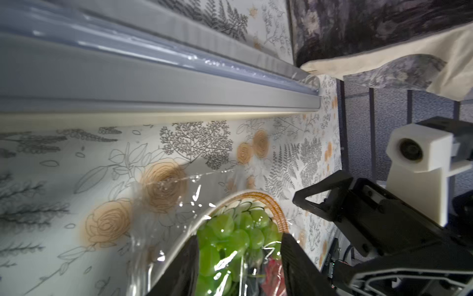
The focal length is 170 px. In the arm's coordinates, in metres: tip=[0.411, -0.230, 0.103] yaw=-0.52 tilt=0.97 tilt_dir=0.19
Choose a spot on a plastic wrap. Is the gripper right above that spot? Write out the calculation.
Plastic wrap: at (230, 244)
Going straight down, the gripper lands at: (173, 214)
Offset right in the image ≈ 0.033 m
Offset up in the image ≈ -0.023 m
Image right, in the arm's axes = (cos(yaw), sin(yaw)) = (cos(-0.52), sin(-0.52)) = (0.868, -0.497)
Image up, in the arm's axes = (-sin(yaw), cos(yaw)) = (0.497, 0.868)
Move = offset right · image right + offset up · image up = 0.033 · (0.868, -0.497) + (-0.023) · (0.497, 0.868) = (0.017, -0.036) m
Goal = tip + move = (0.411, -0.230) + (0.017, -0.036) = (0.428, -0.266) m
Distance to move = √(0.017² + (-0.036)²) = 0.040 m
Lined up (within 0.02 m)? 0.040 ≥ 0.02, so no
